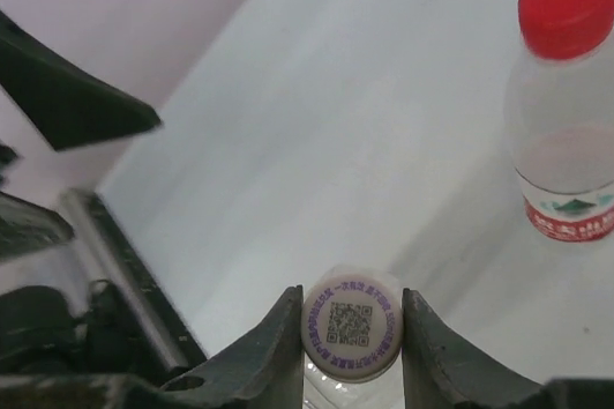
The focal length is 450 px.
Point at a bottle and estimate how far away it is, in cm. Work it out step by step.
Position in the image: (352, 313)
Opposite edges: (302, 344), (401, 344)
Size in pixels = 401 - 302 = 99 px
True size ≈ 2.6 cm
Distance from the camera = focal length × true size / size in pixels = 450 × 2.6 / 99 = 11.8 cm
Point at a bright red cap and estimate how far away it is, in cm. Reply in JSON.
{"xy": [568, 4], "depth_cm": 14.7}
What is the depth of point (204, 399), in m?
0.062
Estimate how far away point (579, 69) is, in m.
0.166
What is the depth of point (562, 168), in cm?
21.2
